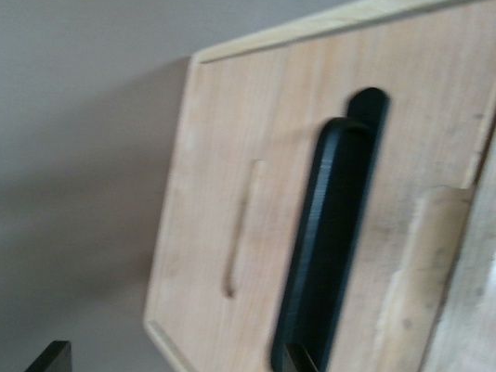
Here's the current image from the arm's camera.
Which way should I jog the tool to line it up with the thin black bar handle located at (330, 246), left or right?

Right

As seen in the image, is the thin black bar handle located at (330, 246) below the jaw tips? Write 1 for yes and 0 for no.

0

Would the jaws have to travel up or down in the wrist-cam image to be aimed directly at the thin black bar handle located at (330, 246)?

Up

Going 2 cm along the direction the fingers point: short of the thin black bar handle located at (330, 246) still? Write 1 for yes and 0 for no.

1

